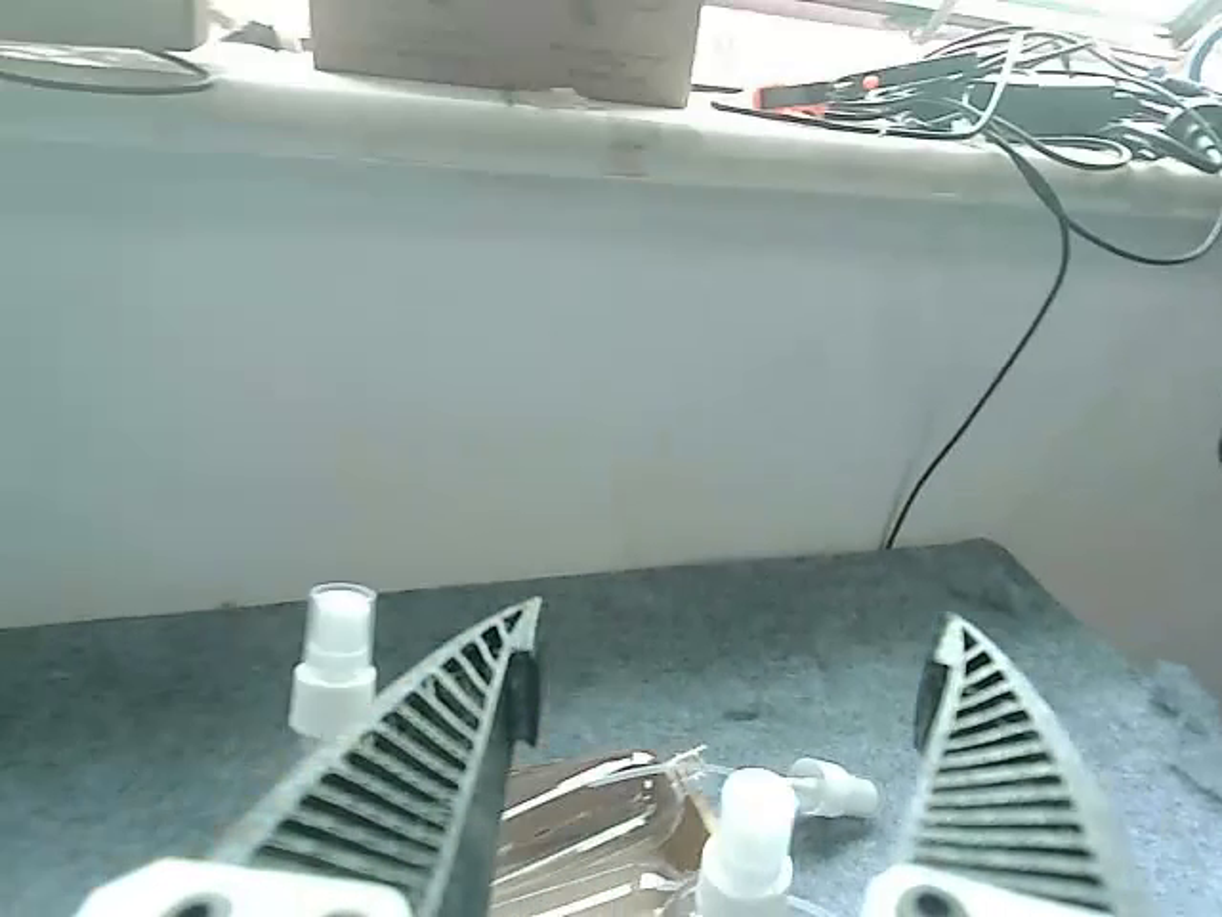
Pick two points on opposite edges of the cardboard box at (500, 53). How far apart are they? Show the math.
Real size ≈ 17.1 cm
Edge pixels: (314, 53), (692, 53)
Size in pixels = 692 - 314 = 378 px
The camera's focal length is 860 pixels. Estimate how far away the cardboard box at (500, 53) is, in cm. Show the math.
Depth = focal length * real size / size in pixels = 860 * 17.1 / 378 = 38.9 cm
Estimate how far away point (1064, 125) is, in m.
0.489
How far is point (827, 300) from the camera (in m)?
0.498
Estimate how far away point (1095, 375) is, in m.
0.585
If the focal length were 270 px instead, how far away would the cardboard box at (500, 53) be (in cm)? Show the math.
Depth = focal length * real size / size in pixels = 270 * 17.1 / 378 = 12.2 cm
